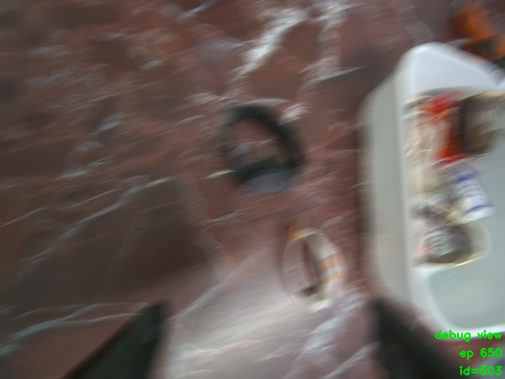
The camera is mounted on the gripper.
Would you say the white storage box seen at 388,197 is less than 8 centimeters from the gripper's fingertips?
No.
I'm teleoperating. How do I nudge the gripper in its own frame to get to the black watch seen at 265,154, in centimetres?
Left: 0.2 centimeters, up: 2.3 centimeters, forward: 13.7 centimeters.
